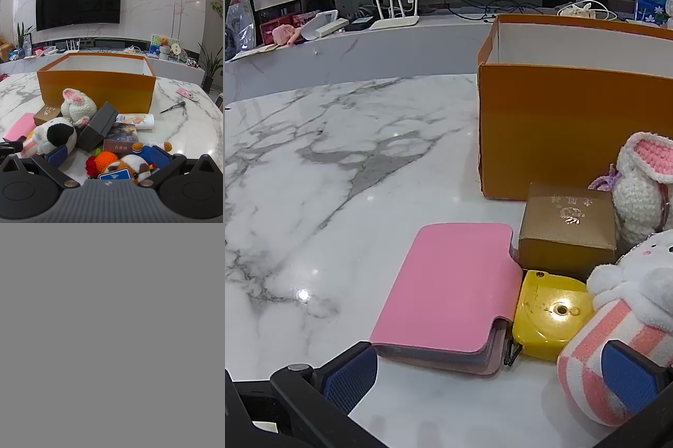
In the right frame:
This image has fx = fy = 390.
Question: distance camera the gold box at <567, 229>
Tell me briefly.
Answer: I'd say 0.221m.

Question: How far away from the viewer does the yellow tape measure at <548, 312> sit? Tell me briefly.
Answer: Somewhere near 0.205m.

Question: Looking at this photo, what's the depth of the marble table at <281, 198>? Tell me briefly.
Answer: Maybe 0.358m.

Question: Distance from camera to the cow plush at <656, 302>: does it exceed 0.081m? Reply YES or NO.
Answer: YES

